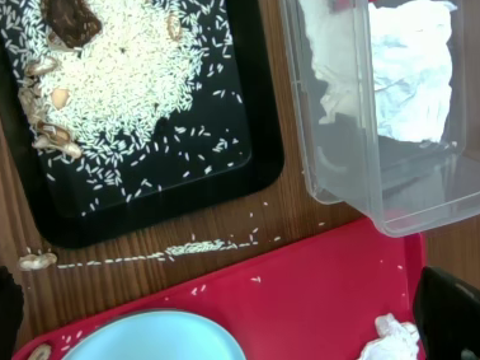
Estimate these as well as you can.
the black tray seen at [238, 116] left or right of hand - Right
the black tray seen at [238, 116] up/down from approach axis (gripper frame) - Down 6.2 centimetres
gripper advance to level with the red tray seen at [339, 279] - 24.0 centimetres
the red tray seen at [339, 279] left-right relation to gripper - Right
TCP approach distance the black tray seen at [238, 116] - 25.2 centimetres
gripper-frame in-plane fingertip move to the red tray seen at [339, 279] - Right 12.2 centimetres, down 23.3 centimetres
